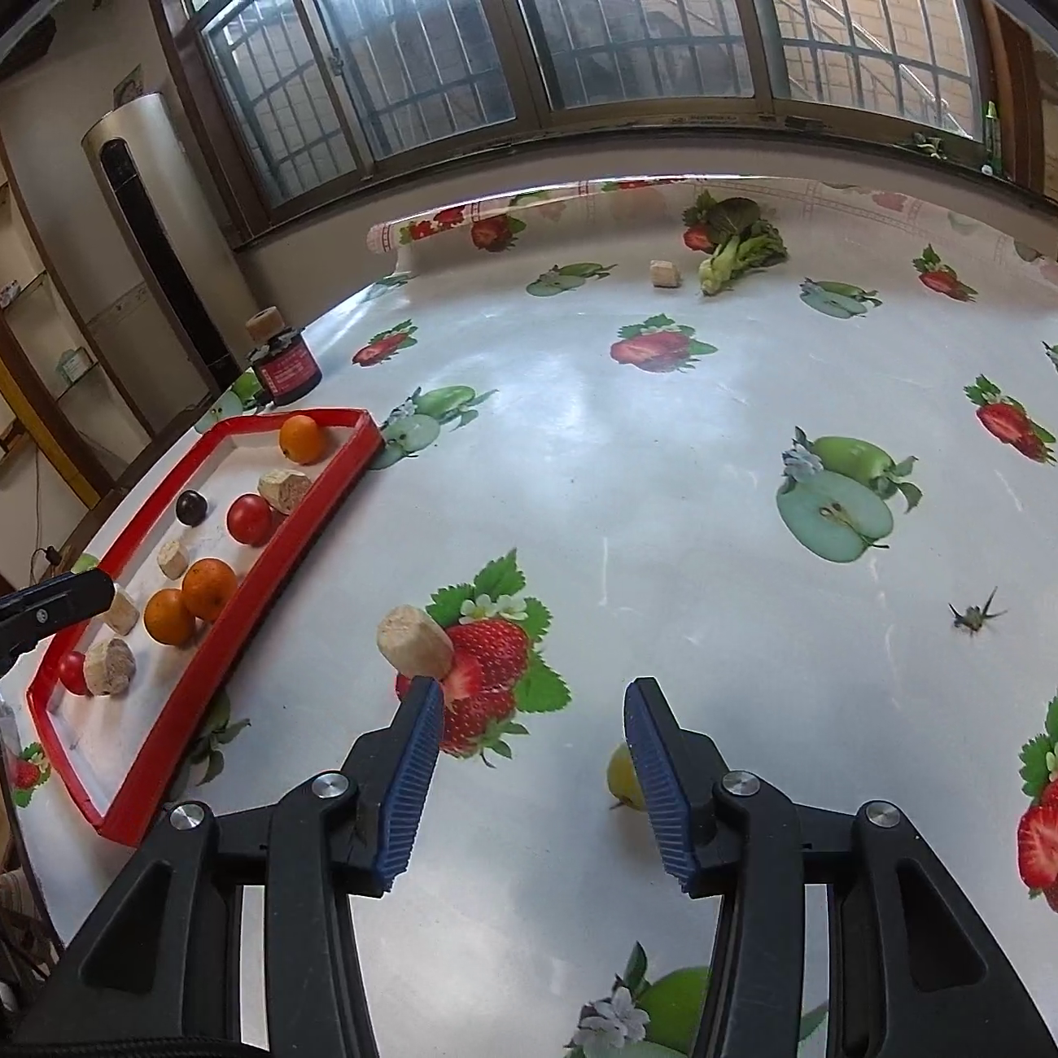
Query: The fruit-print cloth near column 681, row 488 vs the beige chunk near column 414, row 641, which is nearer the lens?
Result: The beige chunk
